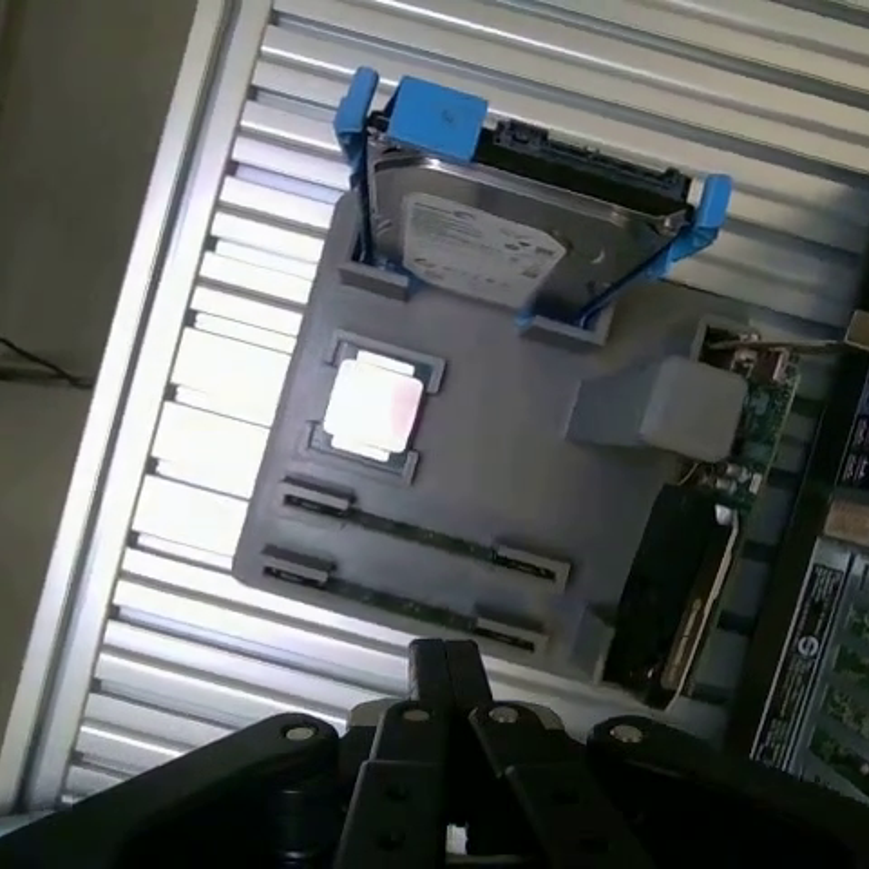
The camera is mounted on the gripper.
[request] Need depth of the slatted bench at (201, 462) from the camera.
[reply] roughly 36.8 cm
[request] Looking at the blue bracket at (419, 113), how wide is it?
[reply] roughly 2.6 cm
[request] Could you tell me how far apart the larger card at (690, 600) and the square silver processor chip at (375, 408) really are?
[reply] roughly 16.3 cm
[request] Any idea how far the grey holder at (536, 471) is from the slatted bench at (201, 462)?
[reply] roughly 17.1 cm
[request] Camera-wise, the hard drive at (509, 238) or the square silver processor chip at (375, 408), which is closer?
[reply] the hard drive
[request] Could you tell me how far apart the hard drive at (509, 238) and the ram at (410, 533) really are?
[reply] roughly 16.2 cm
